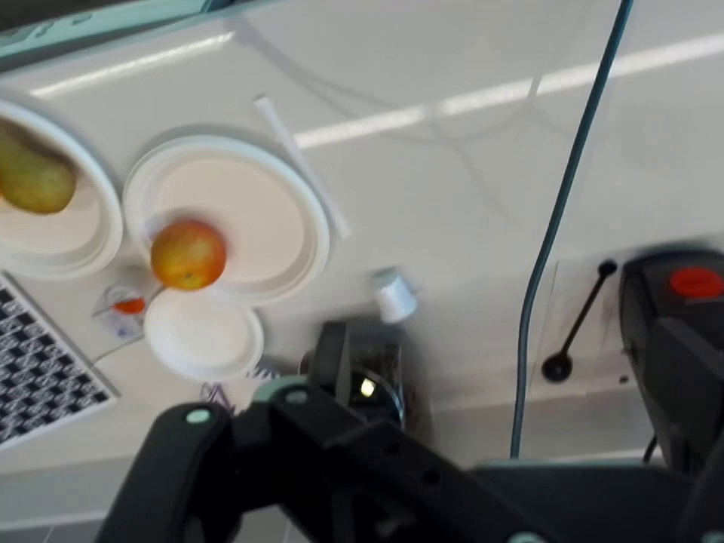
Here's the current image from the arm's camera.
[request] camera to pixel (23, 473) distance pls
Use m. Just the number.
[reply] 0.923
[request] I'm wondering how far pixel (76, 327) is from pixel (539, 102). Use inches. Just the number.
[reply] 24.4
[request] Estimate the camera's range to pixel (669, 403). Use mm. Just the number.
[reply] 142
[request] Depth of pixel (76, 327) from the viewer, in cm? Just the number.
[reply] 73.3
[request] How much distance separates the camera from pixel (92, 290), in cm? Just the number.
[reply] 68.8
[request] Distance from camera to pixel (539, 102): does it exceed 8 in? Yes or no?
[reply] yes
